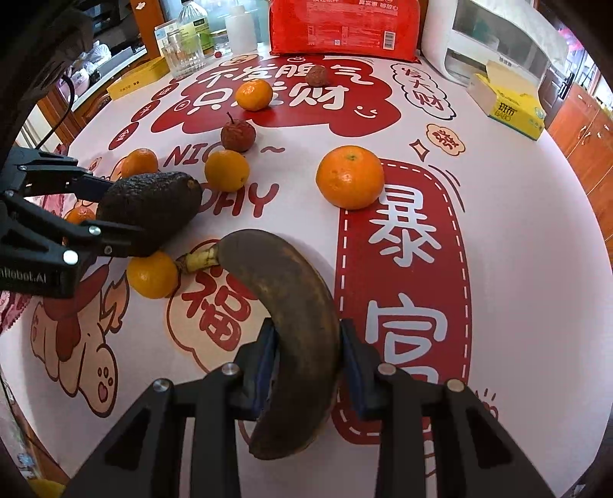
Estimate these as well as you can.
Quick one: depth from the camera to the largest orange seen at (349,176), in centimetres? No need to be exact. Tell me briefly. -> Its depth is about 14 cm.
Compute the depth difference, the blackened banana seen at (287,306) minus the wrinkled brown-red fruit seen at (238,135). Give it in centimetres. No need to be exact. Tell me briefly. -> Estimated -7 cm.
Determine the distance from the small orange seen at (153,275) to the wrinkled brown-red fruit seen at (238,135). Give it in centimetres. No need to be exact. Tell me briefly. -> Looks like 13 cm.
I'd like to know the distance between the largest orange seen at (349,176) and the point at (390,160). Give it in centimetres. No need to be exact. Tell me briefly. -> Looks like 8 cm.
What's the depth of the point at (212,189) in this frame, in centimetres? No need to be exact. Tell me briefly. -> Its depth is about 17 cm.
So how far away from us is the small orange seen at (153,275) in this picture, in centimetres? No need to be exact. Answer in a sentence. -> The camera is 12 cm from the small orange seen at (153,275).
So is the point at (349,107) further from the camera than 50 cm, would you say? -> No.
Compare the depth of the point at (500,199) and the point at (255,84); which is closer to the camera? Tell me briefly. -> That's the point at (500,199).
